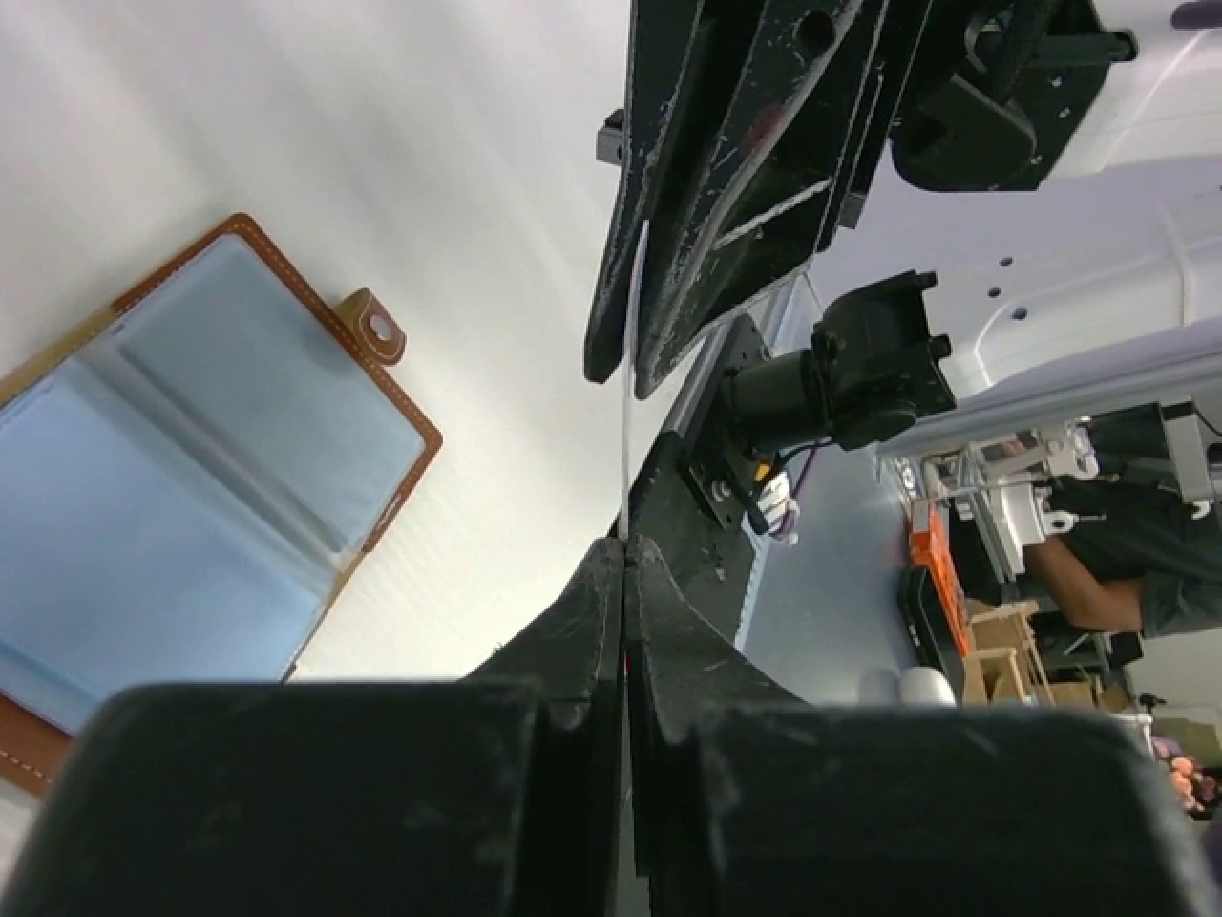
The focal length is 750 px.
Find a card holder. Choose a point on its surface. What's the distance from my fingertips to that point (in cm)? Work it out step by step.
Where the fingertips would meet: at (625, 556), depth: about 14.9 cm
Card holder: at (210, 453), depth: about 20.8 cm
Ahead = object depth - fingertip depth = 20.8 - 14.9 = 5.9 cm
Right of the fingertips: about -11.6 cm
Down from the fingertips: about -2.1 cm
Straight-line distance = sqrt(ahead^2 + right^2 + down^2) = sqrt(5.9^2 + (-11.6)^2 + (-2.1)^2) = 13.2 cm
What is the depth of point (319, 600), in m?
0.227
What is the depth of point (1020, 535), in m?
1.358
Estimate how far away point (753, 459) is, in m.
0.512
